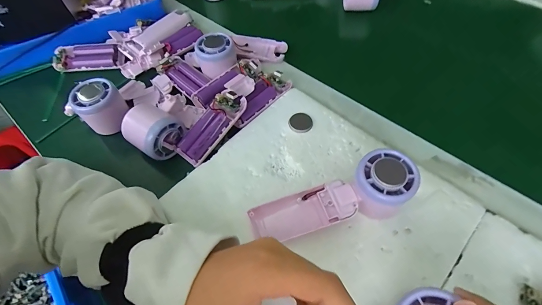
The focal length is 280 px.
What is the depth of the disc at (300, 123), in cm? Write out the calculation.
Edge pixels: (288, 122), (313, 123)
True span ≈ 3.2 cm
Span in the image = √((313 - 288)² + (123 - 122)²) = 25 px
Depth = focal length · true span / span in the image = 280 · 3.2 / 25 = 35.8 cm
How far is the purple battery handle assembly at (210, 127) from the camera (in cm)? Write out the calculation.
Edge pixels: (244, 97), (189, 163)
True span ≈ 10.8 cm
Span in the image = √((244 - 189)² + (163 - 97)²) = 86 px
Depth = focal length · true span / span in the image = 280 · 10.8 / 86 = 35.2 cm
